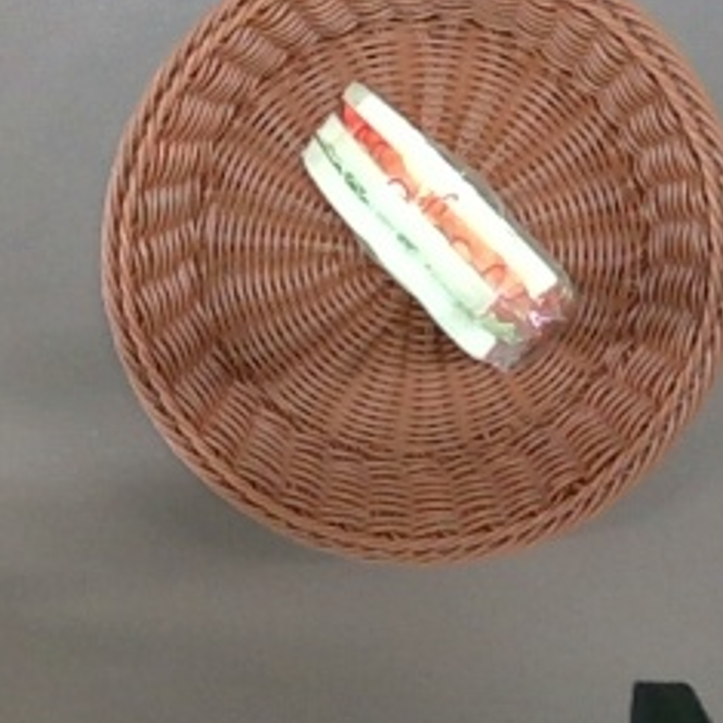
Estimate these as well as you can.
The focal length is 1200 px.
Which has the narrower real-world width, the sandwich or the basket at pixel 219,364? the sandwich
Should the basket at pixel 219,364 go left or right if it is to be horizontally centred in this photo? right
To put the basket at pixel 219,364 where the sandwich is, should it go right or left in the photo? right
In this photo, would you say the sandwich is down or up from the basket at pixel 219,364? up
